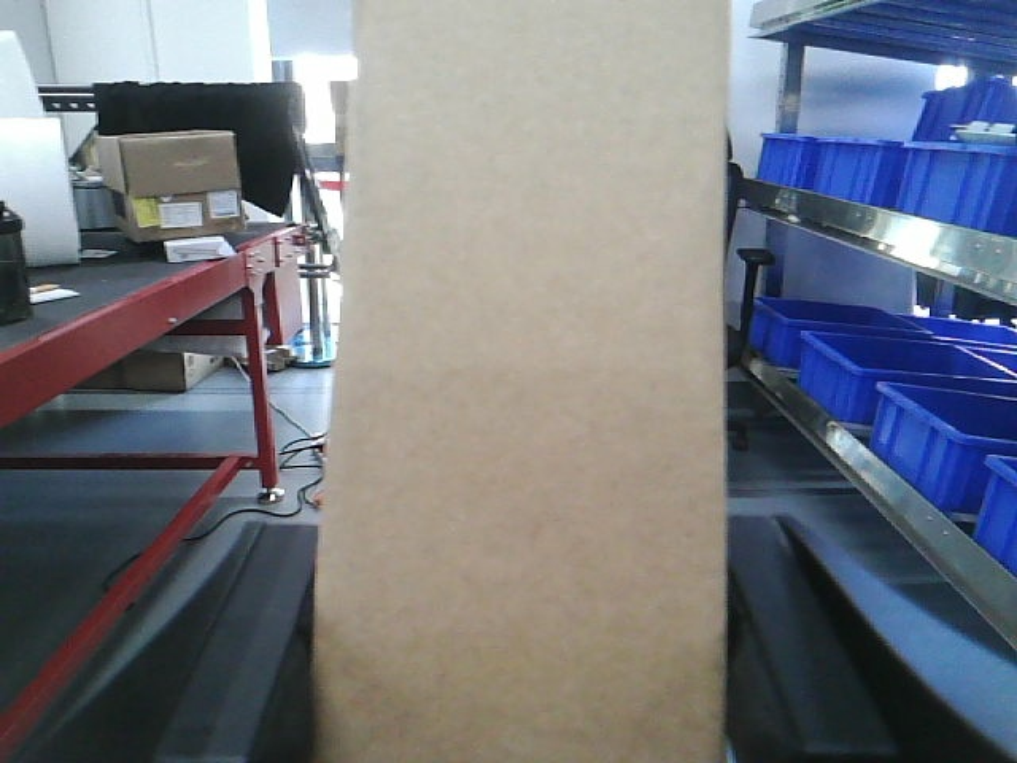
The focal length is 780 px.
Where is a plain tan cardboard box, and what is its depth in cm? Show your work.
Location: (525, 318)
Opposite edges: (336, 379), (724, 383)
Size in the image = sqrt((724 - 336)^2 + (383 - 379)^2) = 388 px
Actual size ≈ 4.2 cm
Depth = focal length * actual size / size in the image = 780 * 4.2 / 388 = 8.4 cm
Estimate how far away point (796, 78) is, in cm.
232.3
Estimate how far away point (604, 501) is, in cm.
8.4
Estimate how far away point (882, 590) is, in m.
0.091
